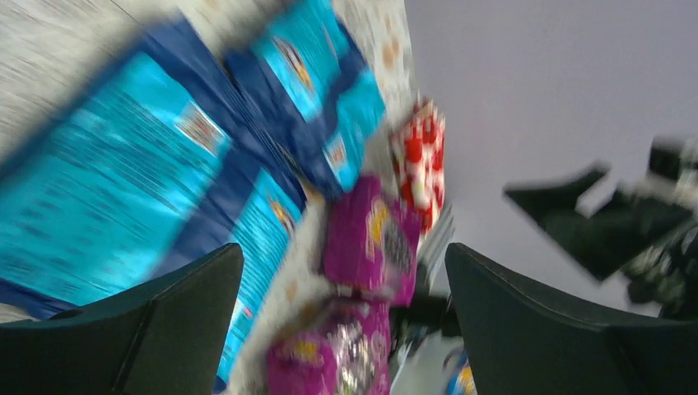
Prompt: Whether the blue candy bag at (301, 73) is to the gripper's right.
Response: nope

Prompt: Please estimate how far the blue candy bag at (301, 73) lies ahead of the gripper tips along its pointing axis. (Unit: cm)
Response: around 19.7 cm

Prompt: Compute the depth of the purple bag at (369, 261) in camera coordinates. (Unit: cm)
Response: around 38.0 cm

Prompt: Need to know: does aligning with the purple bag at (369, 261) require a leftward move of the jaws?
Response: nope

